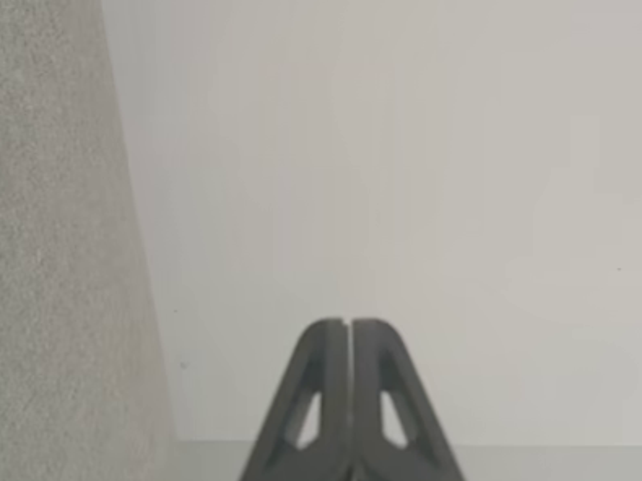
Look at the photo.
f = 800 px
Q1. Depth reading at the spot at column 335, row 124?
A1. 636 millimetres from the camera.

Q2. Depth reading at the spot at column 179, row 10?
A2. 602 millimetres from the camera.

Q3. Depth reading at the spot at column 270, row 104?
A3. 635 millimetres from the camera.

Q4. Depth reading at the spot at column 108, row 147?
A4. 405 millimetres from the camera.

